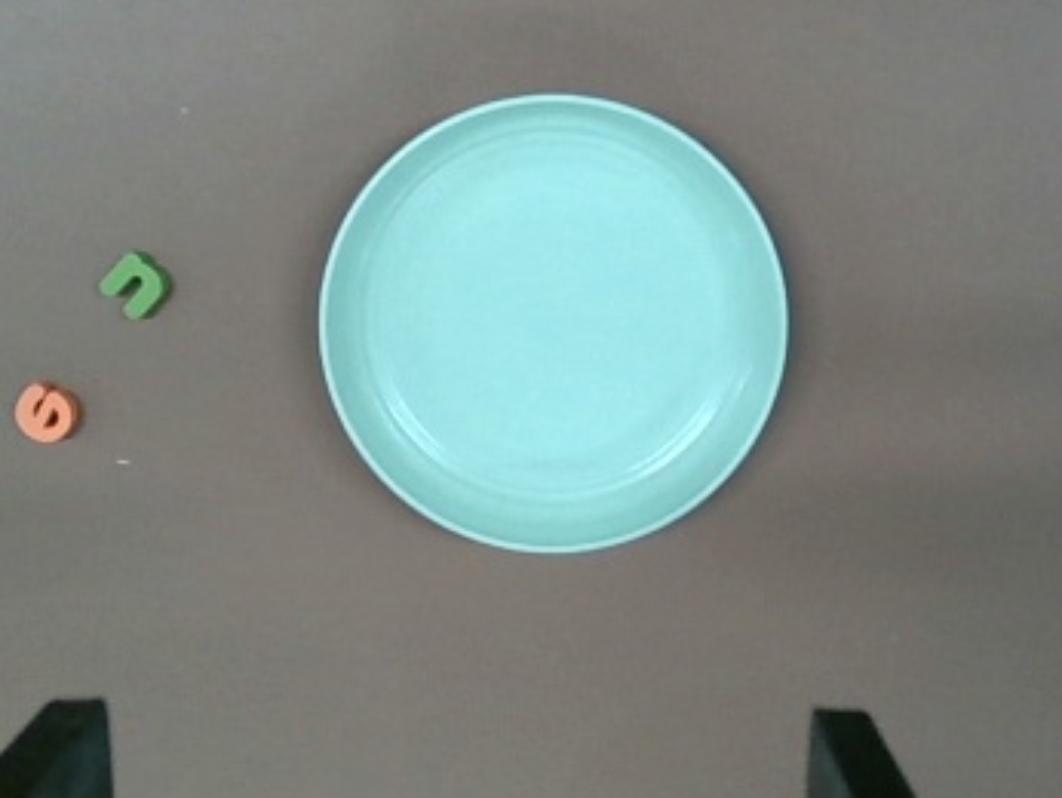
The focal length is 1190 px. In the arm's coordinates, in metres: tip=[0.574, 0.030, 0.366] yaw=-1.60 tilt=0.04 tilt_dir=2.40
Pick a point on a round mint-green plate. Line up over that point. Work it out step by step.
Round mint-green plate: pixel (550, 283)
Going straight down, the gripper lands at: (538, 316)
Offset right in the picture ≈ 0.007 m
Offset up in the picture ≈ 0.014 m
Picture right, in the arm's axes = (cos(yaw), sin(yaw)) = (cos(-1.60), sin(-1.60)) = (-0.029, -1.000)
Picture up, in the arm's axes = (-sin(yaw), cos(yaw)) = (1.000, -0.029)
Move = offset right * picture right + offset up * picture up = 0.007 * (-0.029, -1.000) + 0.014 * (1.000, -0.029) = (0.014, -0.007) m
Goal = tip + move = (0.574, 0.030) + (0.014, -0.007) = (0.588, 0.023) m
Length of the move = sqrt(0.014^2 + (-0.007)^2) = 0.016 m
Lined up to begin with (within 0.02 m)? 0.016 < 0.02, so yes
